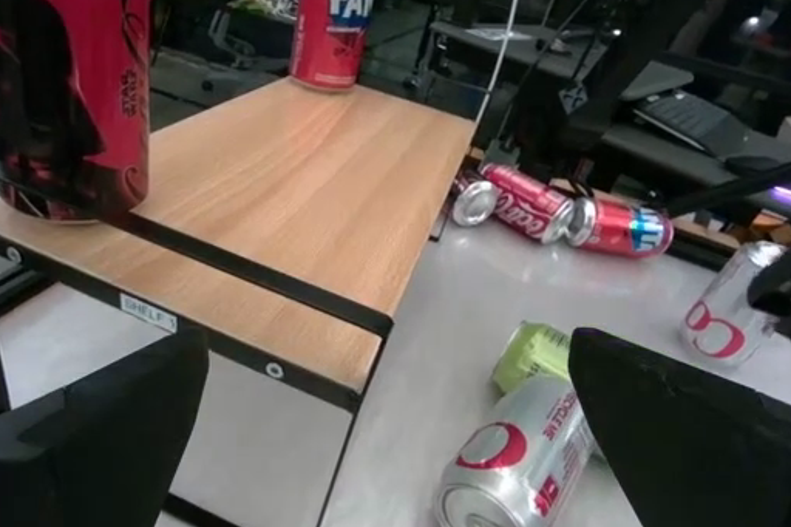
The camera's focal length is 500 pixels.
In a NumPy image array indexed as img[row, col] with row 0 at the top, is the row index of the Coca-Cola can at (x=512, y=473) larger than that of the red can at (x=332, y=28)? Yes.
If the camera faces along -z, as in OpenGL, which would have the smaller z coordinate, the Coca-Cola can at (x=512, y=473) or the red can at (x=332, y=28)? The red can.
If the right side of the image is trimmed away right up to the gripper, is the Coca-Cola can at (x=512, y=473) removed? Yes.
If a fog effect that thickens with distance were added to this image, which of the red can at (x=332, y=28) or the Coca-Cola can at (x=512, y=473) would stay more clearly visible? The Coca-Cola can.
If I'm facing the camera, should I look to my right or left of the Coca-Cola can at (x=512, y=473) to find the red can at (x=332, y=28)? Right.
